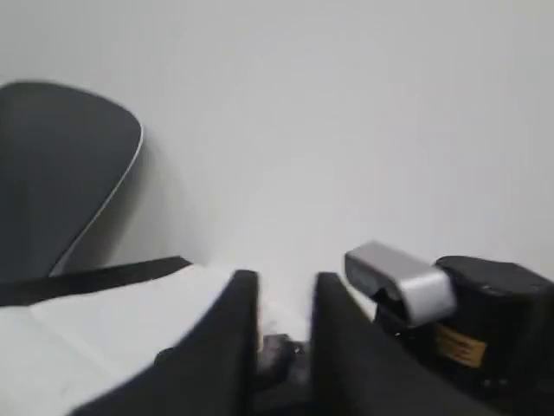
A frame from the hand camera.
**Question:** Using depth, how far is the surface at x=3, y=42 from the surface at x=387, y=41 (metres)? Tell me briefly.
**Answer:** About 1.009 metres.

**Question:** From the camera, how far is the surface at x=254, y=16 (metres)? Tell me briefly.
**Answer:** I'd estimate 0.818 metres.

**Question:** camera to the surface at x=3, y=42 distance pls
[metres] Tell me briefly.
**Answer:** Depth: 1.138 metres.

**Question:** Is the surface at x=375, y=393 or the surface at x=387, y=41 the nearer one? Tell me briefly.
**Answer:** The surface at x=375, y=393, it seems.

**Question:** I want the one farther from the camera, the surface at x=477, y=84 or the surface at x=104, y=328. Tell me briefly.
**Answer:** That's the surface at x=477, y=84.

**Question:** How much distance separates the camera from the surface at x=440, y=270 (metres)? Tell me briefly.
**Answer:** Approximately 0.220 metres.

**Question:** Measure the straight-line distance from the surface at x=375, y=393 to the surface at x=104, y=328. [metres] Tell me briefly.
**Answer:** 0.581 metres

